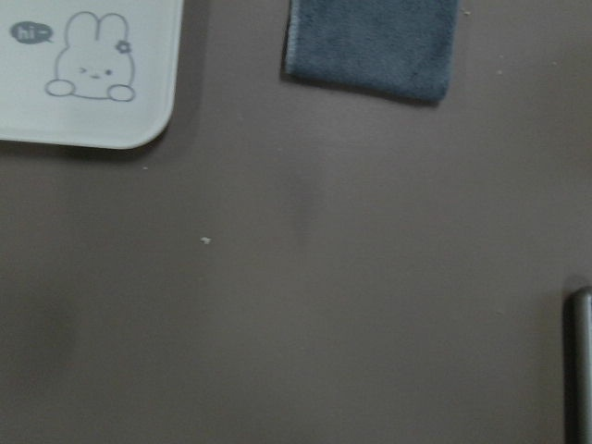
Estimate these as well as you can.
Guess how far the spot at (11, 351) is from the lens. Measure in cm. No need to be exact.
29

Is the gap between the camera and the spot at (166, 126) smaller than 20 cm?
No

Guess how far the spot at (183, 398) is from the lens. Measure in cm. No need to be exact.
29

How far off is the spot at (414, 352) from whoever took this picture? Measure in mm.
309

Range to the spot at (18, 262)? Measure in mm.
290

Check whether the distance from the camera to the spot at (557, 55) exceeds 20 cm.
Yes

